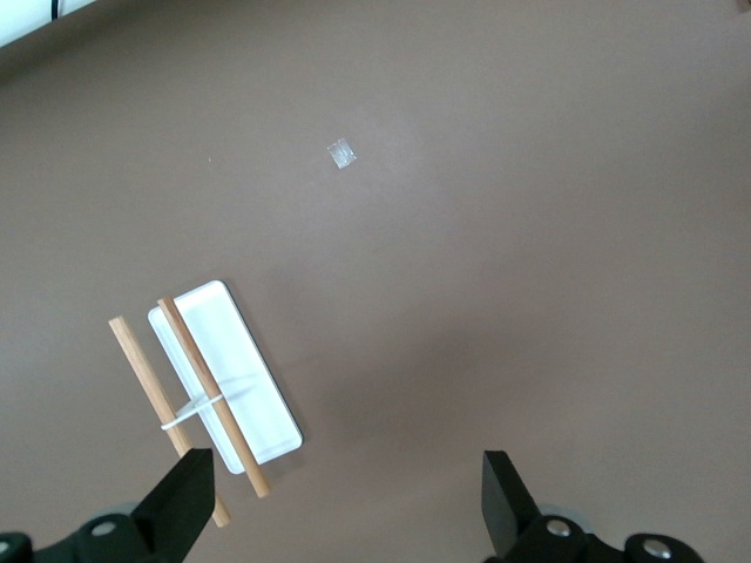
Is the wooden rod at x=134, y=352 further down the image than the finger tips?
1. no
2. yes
1.
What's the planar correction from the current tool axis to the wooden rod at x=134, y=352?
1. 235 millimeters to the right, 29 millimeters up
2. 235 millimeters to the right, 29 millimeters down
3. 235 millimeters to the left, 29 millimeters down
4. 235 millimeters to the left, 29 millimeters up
3.
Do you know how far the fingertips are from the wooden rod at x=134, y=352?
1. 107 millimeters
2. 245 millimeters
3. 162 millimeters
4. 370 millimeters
4.
